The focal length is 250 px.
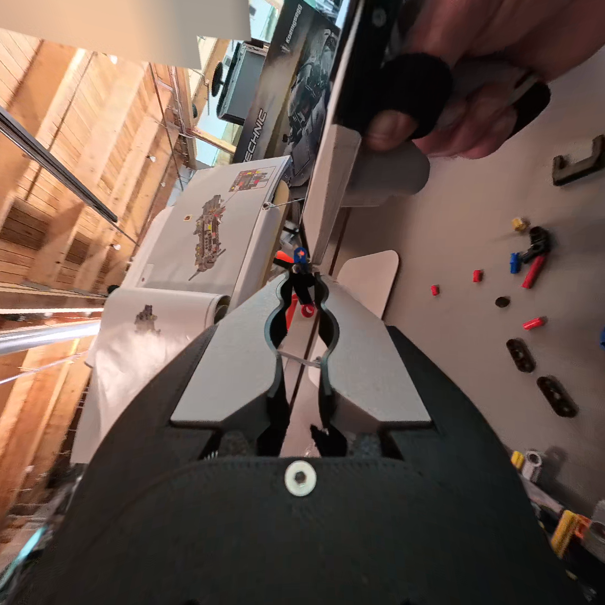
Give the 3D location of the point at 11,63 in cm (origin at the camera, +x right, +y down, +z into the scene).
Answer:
(-282.0, -232.2, 246.2)

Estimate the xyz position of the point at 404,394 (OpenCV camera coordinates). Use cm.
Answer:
(2.8, 2.5, 7.0)

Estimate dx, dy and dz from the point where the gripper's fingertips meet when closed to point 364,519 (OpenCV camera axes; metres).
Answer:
(0.011, 0.053, -0.108)

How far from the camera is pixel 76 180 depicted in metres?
3.24

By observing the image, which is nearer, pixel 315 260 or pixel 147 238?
pixel 315 260

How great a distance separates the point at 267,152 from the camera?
54.3cm

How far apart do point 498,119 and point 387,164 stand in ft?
0.23

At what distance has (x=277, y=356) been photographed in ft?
0.27

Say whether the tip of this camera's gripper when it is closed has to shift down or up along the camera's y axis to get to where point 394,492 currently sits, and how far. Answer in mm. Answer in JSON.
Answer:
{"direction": "down", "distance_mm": 51}

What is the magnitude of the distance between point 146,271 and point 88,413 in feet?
0.67

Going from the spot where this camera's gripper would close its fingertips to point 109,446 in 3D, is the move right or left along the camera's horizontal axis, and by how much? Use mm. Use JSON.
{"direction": "left", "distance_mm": 44}

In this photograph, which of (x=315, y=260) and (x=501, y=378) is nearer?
(x=315, y=260)

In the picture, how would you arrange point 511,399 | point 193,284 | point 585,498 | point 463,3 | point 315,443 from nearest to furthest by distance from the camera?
point 463,3, point 585,498, point 511,399, point 193,284, point 315,443

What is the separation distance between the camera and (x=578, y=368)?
14.4cm

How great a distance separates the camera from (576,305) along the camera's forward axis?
154 millimetres

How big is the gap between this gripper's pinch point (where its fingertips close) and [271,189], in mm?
250

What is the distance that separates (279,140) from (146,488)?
623 millimetres

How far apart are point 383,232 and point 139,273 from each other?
388mm

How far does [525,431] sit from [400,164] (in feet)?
0.57

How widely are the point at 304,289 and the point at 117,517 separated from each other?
11.3 centimetres

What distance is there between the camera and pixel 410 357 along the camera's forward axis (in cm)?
8.1

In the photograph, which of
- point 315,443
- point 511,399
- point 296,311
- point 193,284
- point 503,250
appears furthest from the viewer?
point 296,311

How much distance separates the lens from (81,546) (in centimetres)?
4.4

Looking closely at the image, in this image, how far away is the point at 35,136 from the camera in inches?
104.78

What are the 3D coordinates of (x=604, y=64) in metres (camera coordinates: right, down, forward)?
(0.217, -0.171, 0.182)

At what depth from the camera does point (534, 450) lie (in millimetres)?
149

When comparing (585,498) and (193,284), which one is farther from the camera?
(193,284)
